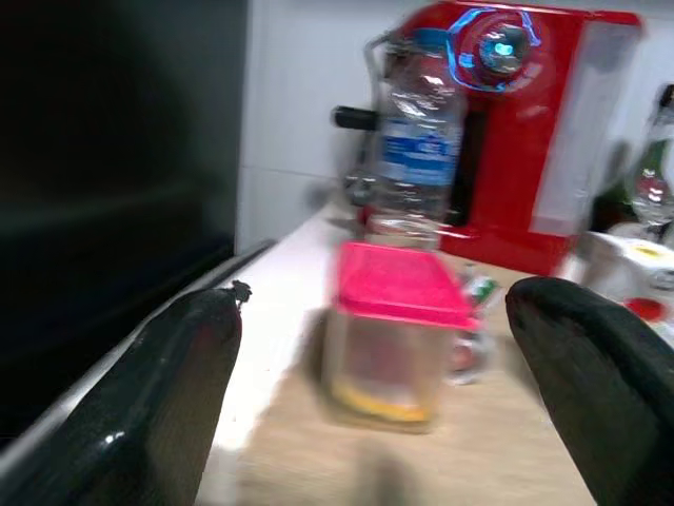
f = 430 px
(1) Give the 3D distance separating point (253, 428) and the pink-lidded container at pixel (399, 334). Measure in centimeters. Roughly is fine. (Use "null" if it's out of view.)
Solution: ~8 centimeters.
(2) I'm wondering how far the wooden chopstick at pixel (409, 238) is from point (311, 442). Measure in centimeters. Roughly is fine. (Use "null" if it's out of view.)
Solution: null
